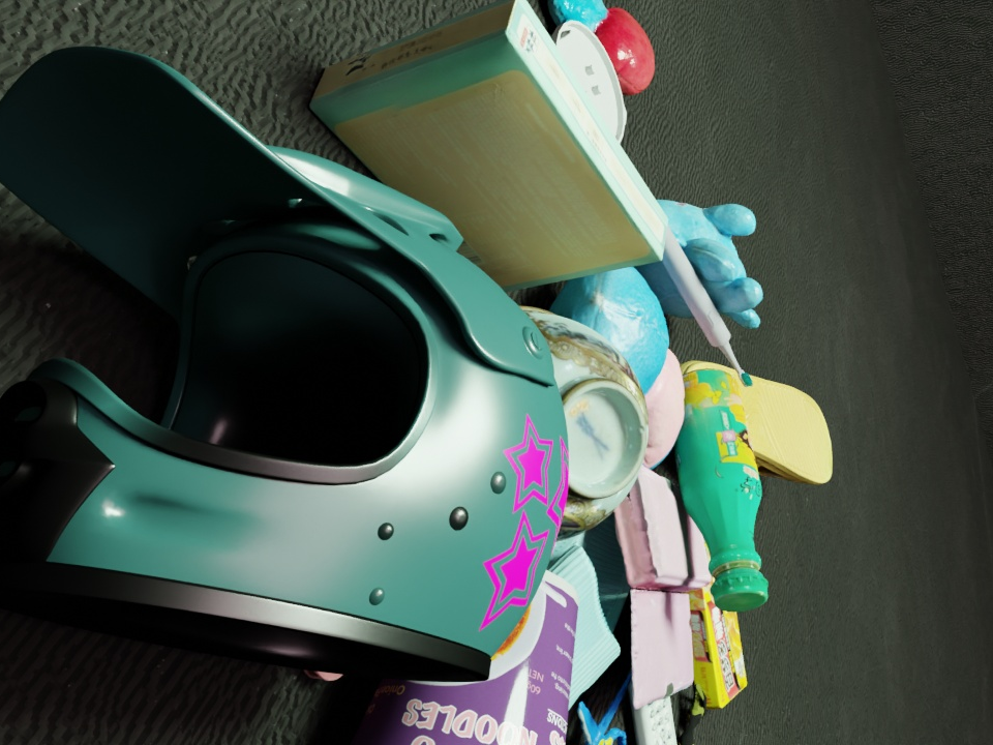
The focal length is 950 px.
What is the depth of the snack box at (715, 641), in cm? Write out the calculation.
Opposite edges: (707, 584), (711, 709)
Physical size ≈ 12.2 cm
Apparent size = √((711 − 707)² + (709 − 584)²) = 125 px
Depth = focal length × physical size / apparent size = 950 × 12.2 / 125 = 92.7 cm
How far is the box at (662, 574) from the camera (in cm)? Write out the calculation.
Opposite edges: (644, 467), (667, 696)
Physical size ≈ 18.7 cm
Apparent size = √((667 − 644)² + (696 − 467)²) = 230 px
Depth = focal length × physical size / apparent size = 950 × 18.7 / 230 = 77.2 cm
